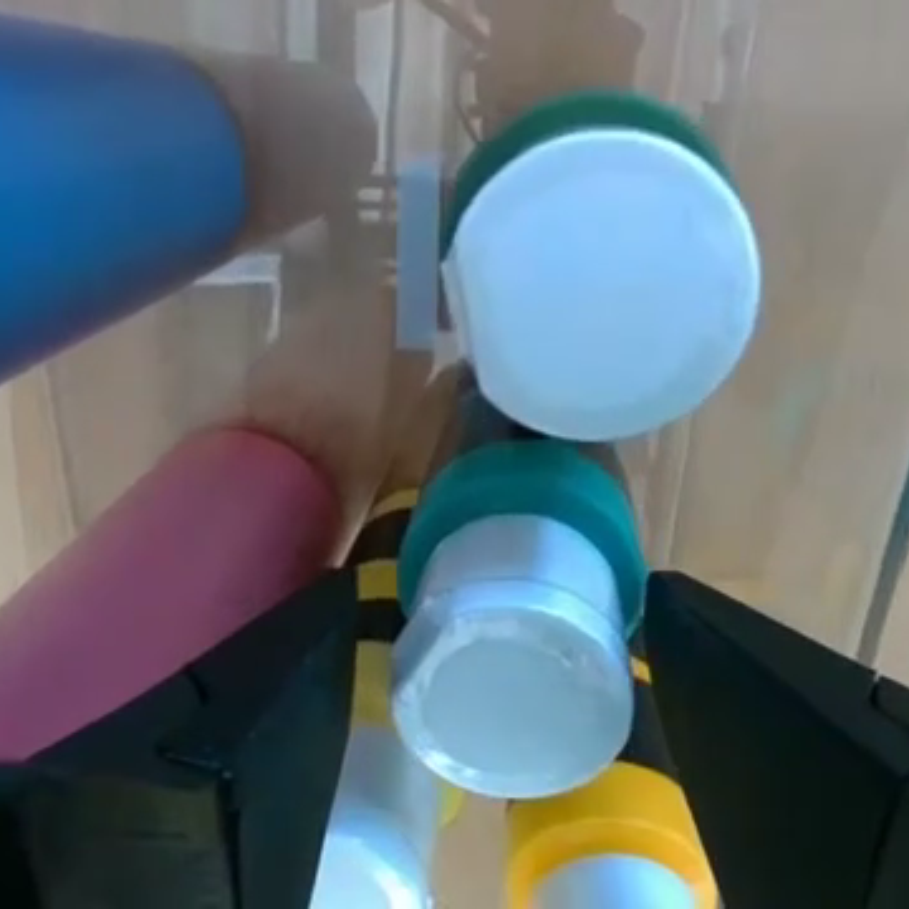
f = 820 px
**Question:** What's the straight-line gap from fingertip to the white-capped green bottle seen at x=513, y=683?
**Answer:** 2.5 centimetres

